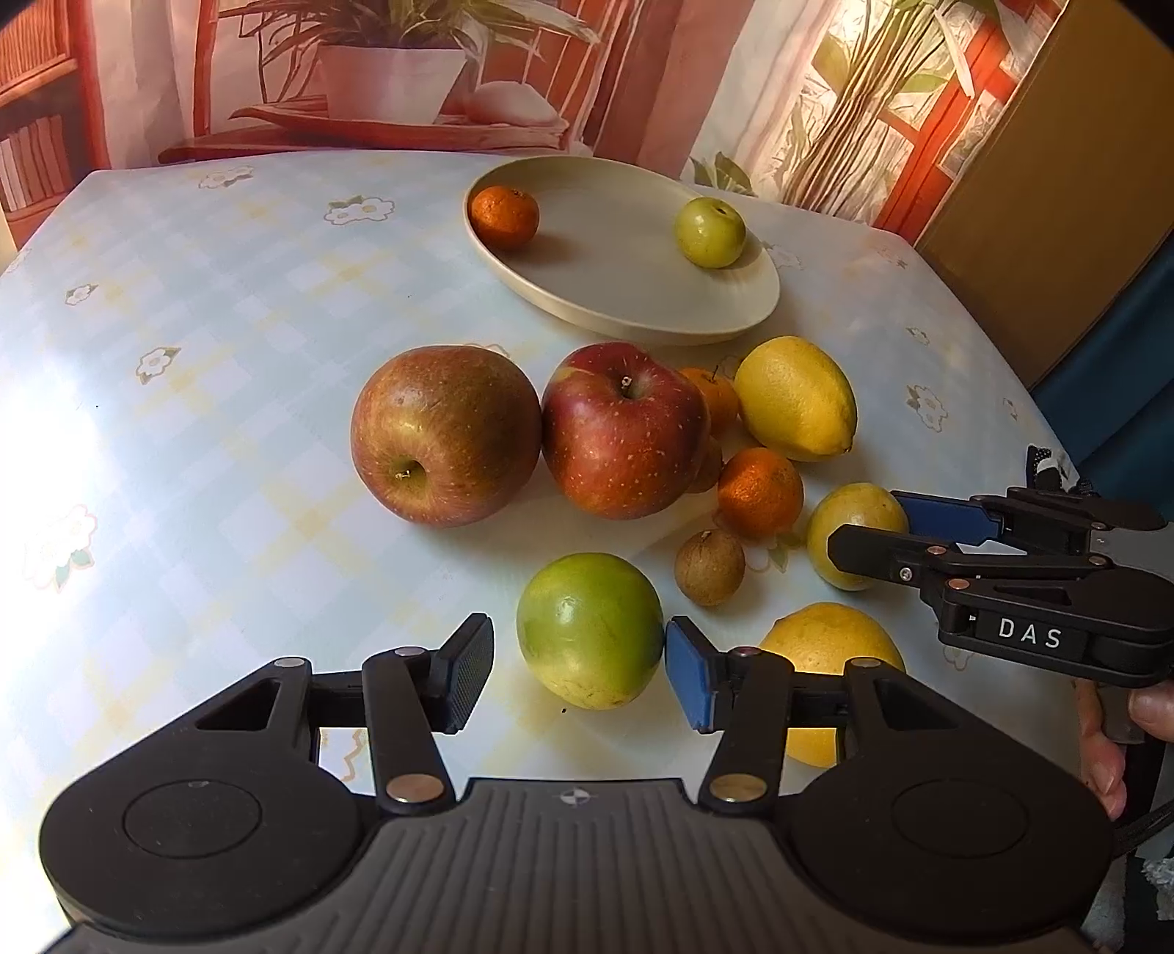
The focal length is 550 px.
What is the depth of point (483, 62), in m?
0.382
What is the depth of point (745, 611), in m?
0.211
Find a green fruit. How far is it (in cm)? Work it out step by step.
Position in the image: (588, 610)
Endpoints: (590, 553), (590, 709)
Span in pixels = 709 − 553 = 156 px
True span ≈ 4.4 cm
Distance from the camera = focal length × true span / span in pixels = 550 × 4.4 / 156 = 15.5 cm
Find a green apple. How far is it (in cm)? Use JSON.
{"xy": [711, 230], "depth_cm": 30.1}
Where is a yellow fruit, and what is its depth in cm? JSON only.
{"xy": [797, 398], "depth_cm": 22.4}
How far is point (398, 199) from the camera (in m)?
0.311
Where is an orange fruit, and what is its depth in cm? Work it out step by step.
Position in the image: (760, 485)
Endpoints: (760, 447), (760, 538)
Span in pixels = 538 − 447 = 91 px
True span ≈ 3.8 cm
Distance from the camera = focal length × true span / span in pixels = 550 × 3.8 / 91 = 23.0 cm
